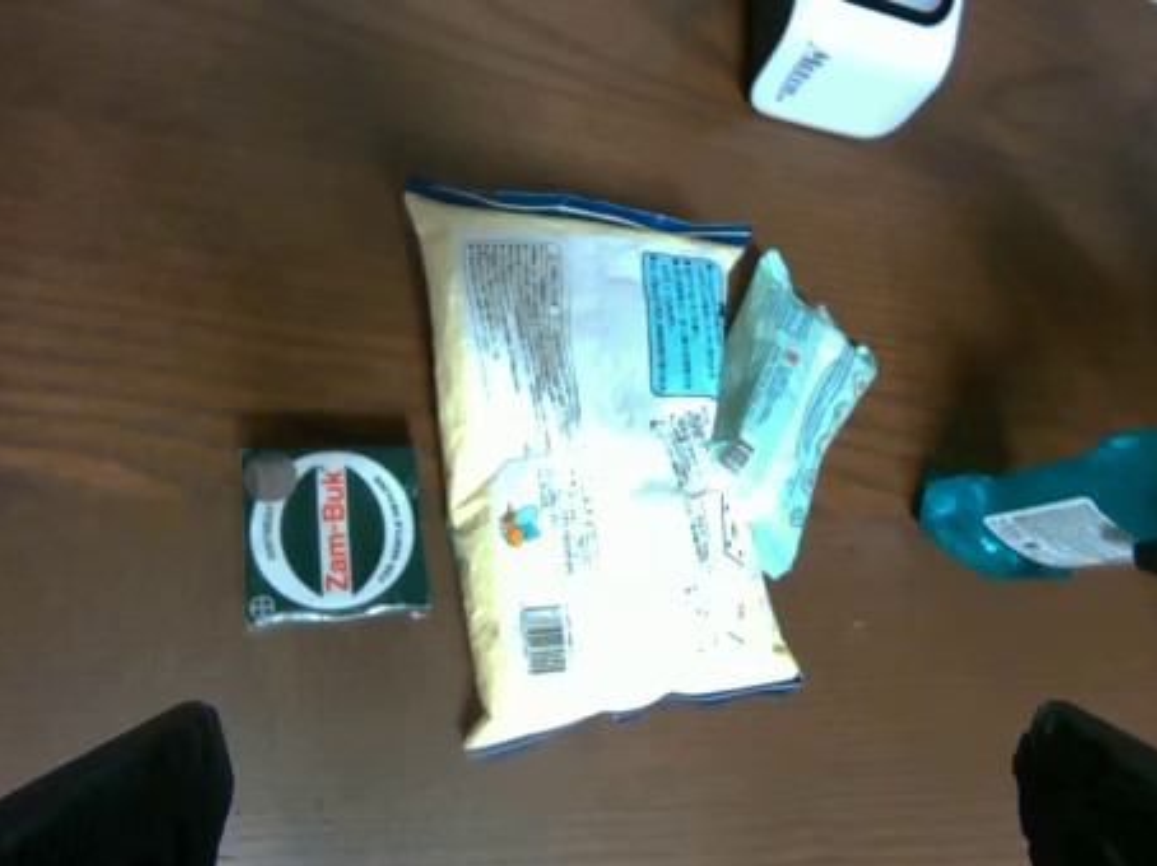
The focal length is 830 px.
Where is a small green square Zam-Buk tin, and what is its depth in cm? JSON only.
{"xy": [335, 497], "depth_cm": 29.4}
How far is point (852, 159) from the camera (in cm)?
43.6
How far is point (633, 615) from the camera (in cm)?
30.5
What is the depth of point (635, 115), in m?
0.39
